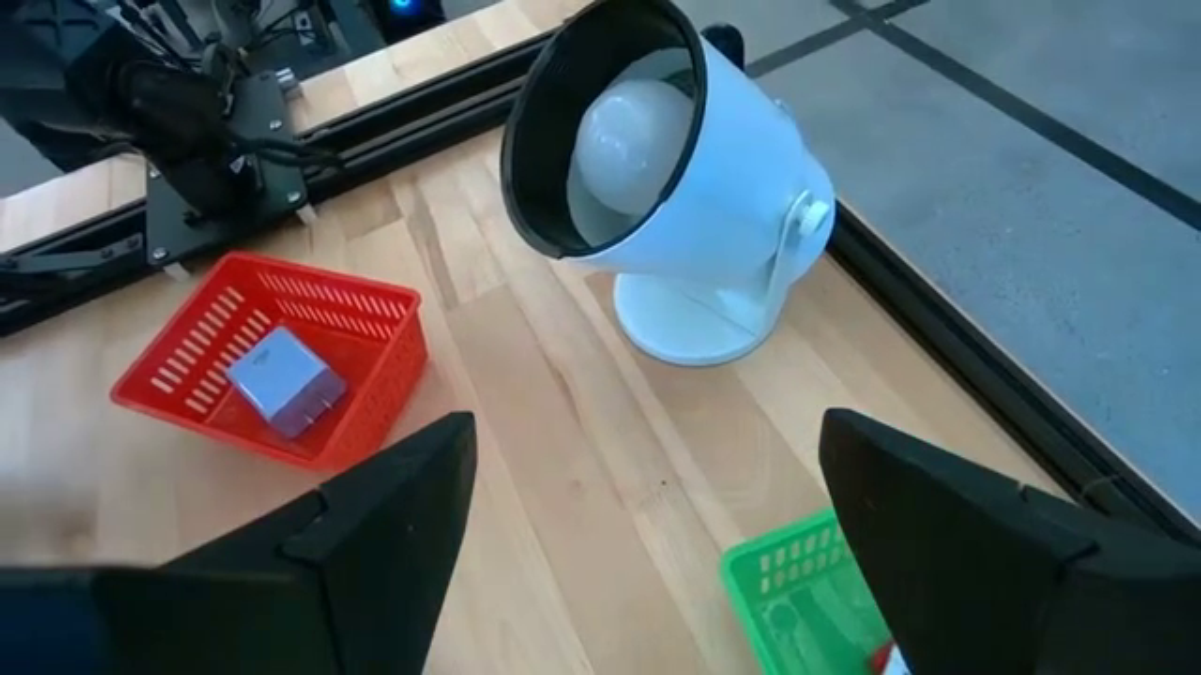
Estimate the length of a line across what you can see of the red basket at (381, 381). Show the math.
True size ≈ 15.0 cm
Edges: (169, 320), (409, 394)
Size in pixels = √((409 − 169)² + (394 − 320)²) = 251 px
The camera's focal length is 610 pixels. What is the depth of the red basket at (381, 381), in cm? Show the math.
Depth = focal length × true size / size in pixels = 610 × 15.0 / 251 = 36.5 cm
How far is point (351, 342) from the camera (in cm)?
41.0
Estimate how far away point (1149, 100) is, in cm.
157.5
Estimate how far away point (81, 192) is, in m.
0.552
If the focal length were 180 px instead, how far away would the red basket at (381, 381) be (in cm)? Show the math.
Depth = focal length × true size / size in pixels = 180 × 15.0 / 251 = 10.8 cm
